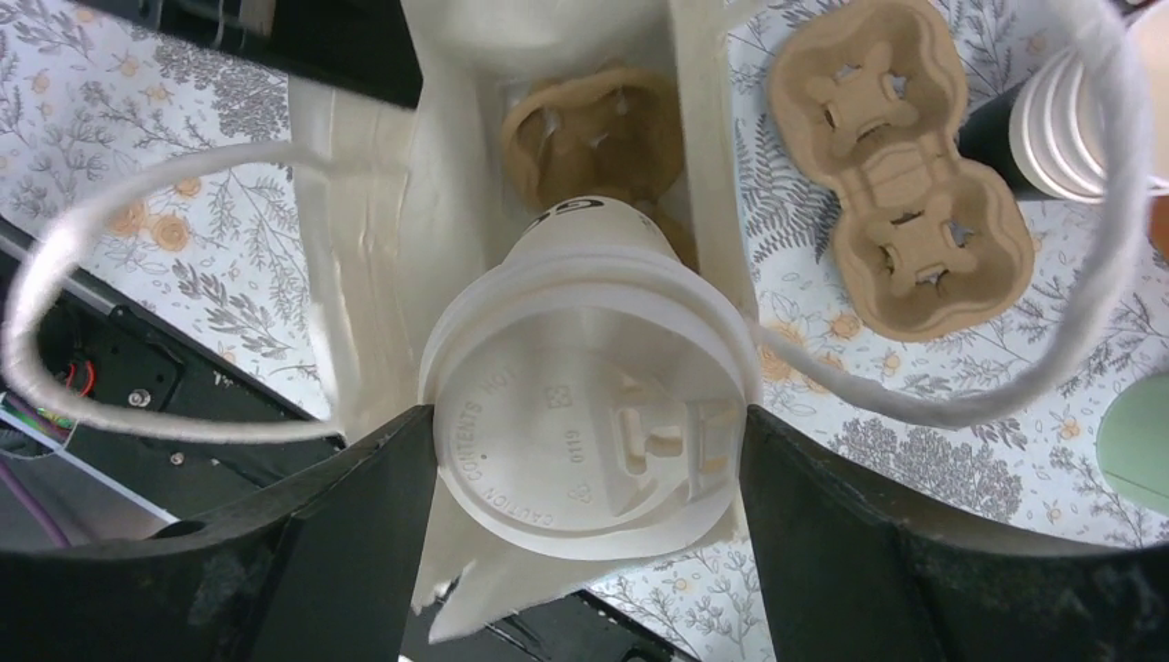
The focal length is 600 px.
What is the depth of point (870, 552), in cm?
7.6
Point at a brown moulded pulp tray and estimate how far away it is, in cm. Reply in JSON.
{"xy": [866, 82], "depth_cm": 40.1}
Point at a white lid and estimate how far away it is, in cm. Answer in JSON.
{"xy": [590, 385], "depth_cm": 13.6}
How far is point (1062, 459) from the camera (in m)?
0.45
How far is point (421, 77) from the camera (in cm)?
19.8
